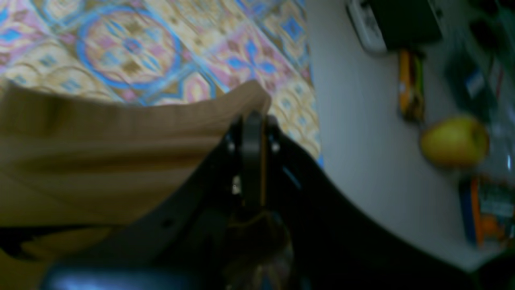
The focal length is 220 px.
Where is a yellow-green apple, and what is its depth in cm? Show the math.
Location: (455, 141)
Endpoints: (454, 117), (454, 167)
Apparent size = 167 - 117 = 50 px
Real size: about 7.5 cm
Depth = focal length * real size / apparent size = 220 * 7.5 / 50 = 33.0 cm
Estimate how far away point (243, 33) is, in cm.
26.6
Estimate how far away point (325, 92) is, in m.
0.29
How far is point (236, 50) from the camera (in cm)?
25.5
